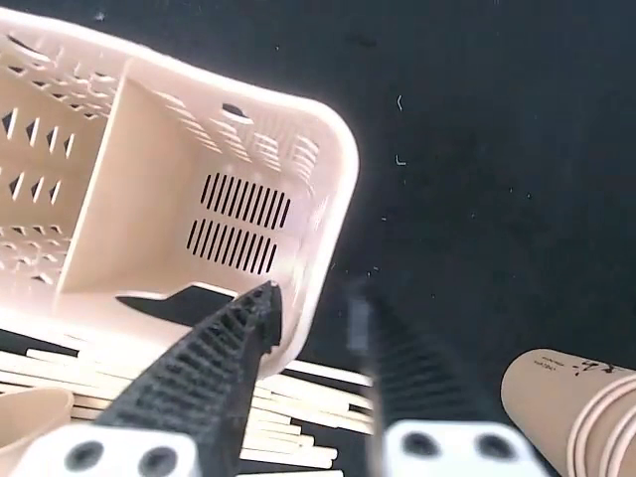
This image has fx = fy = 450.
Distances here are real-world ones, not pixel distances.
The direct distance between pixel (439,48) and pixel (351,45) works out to 5.3 cm.
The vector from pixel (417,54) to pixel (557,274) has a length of 15.9 cm.
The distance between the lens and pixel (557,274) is 27.8 cm.
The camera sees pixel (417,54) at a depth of 27.2 cm.
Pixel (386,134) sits 27.2 cm from the camera.
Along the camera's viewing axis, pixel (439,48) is 27.2 cm out.
